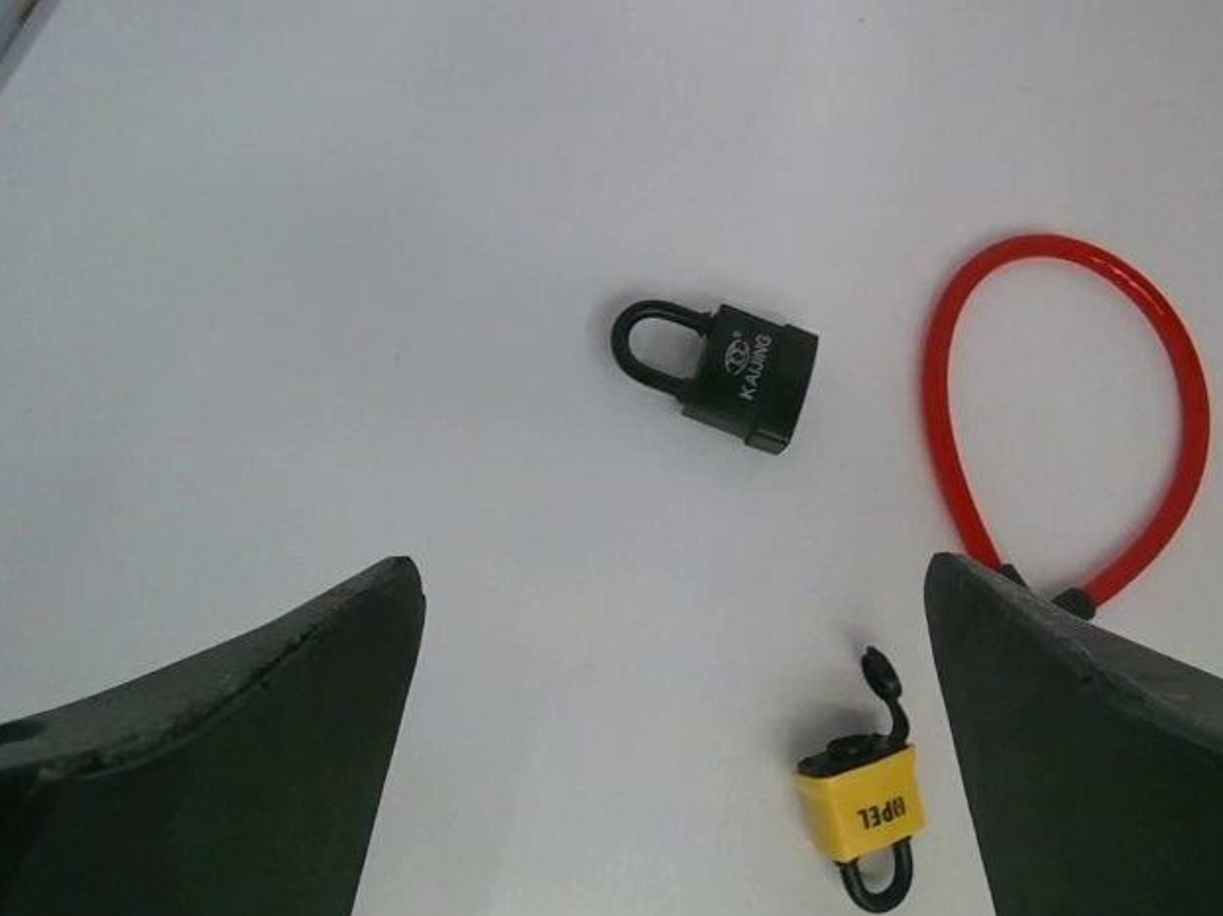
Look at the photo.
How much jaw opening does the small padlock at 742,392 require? about 5.1 cm
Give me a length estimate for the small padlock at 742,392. about 8.8 cm
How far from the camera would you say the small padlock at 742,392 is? about 36.0 cm
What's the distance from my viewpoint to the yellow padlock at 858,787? about 32.7 cm
